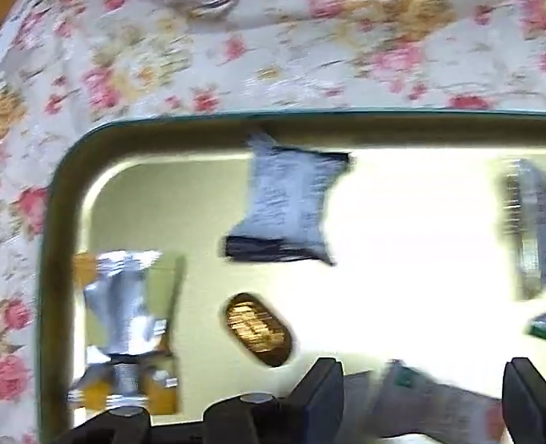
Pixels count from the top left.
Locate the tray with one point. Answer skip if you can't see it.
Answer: (56, 223)
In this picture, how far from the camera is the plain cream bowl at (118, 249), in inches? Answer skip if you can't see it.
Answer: skip
